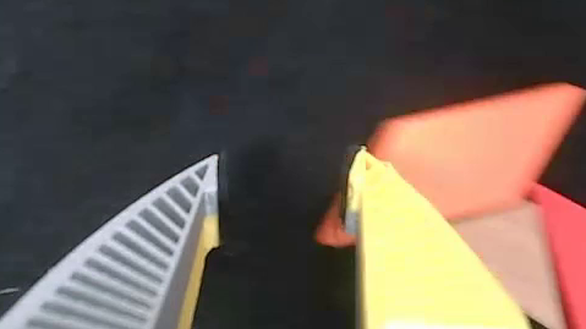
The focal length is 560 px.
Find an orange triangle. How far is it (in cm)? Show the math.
Pixel: (472, 155)
Edges: (474, 100), (497, 209)
Span in the image = sqrt((497 - 474)^2 + (209 - 100)^2) = 111 px
Physical span: about 2.7 cm
Depth = focal length * physical span / span in the image = 560 * 2.7 / 111 = 13.6 cm
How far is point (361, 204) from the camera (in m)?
0.110
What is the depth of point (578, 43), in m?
0.146
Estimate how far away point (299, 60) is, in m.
0.137
